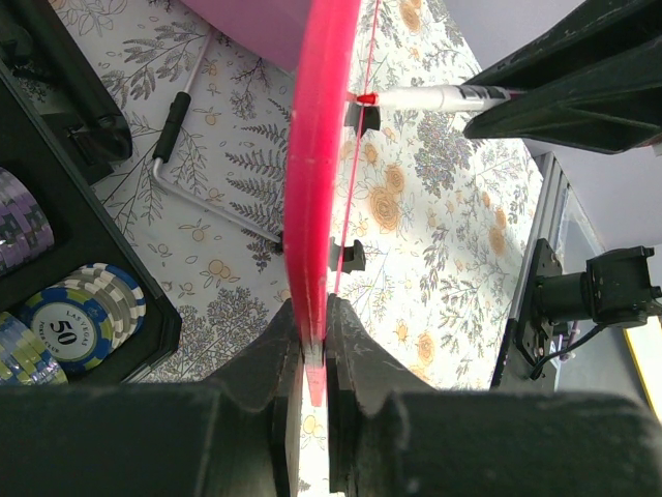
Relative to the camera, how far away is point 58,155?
19.8 cm

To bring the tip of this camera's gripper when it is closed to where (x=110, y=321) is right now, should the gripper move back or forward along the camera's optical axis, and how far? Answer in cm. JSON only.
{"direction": "forward", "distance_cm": 4.1}

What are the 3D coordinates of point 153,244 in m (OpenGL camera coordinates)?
(-0.110, 0.002, -0.273)

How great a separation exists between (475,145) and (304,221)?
590mm

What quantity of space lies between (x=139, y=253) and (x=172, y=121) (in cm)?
9.2

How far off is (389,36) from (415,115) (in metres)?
0.095

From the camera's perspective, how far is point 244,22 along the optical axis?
0.330 metres

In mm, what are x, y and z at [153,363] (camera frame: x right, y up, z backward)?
(-84, -54, -207)

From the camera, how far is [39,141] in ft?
0.639

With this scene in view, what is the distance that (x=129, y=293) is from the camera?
0.655 feet

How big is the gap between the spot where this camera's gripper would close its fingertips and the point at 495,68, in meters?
0.122

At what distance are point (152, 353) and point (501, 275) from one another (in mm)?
469

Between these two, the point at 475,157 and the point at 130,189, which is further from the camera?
the point at 475,157

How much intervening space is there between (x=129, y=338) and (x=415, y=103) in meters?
0.161

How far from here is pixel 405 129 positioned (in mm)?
492

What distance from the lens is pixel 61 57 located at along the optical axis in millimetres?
236

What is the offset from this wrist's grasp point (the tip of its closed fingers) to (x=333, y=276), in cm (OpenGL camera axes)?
(0.6, -0.3, -21.5)

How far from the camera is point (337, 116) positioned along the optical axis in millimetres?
54

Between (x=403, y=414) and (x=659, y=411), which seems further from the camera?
(x=659, y=411)

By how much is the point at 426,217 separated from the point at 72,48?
0.352 meters

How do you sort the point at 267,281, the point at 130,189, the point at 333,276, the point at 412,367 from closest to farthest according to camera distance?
the point at 130,189 < the point at 267,281 < the point at 333,276 < the point at 412,367

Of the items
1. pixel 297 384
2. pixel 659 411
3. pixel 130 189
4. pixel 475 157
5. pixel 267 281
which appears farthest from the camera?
pixel 659 411

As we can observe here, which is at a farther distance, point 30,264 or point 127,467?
point 30,264

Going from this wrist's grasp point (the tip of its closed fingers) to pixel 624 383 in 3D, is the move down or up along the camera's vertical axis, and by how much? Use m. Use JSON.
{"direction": "down", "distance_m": 0.219}

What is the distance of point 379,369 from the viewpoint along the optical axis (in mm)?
84

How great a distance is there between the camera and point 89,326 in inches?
7.38

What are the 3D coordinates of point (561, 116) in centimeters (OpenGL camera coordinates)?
(9.6, 5.5, -18.6)
